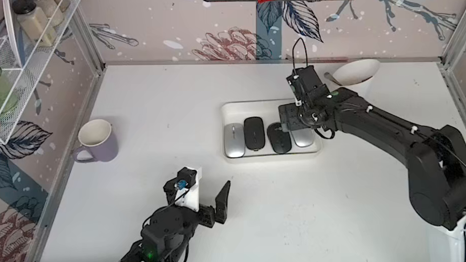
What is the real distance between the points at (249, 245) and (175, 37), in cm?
68.7
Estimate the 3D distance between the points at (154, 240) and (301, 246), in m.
0.38
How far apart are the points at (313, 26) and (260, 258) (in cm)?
71.8
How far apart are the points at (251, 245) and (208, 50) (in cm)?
64.9
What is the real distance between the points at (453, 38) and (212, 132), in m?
0.84
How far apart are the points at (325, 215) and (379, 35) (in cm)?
64.0
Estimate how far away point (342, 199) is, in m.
0.92
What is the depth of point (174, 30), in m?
1.18
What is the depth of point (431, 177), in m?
0.53
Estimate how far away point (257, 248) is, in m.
0.84
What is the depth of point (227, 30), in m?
1.20
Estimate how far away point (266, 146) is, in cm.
100.8
